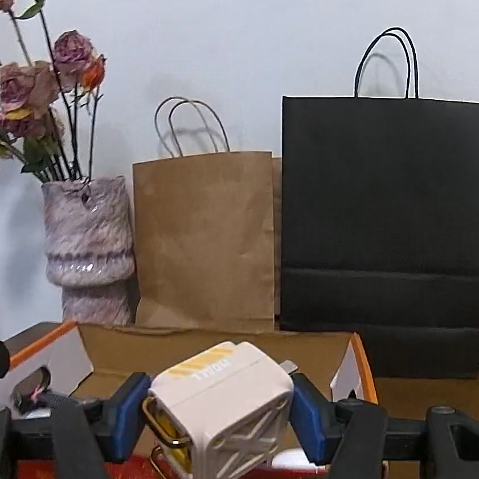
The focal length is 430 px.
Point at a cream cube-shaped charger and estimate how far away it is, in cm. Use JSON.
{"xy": [221, 404], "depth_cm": 12.1}
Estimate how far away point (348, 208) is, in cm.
45.2
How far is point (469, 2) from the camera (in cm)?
42.5
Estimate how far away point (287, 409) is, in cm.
13.0
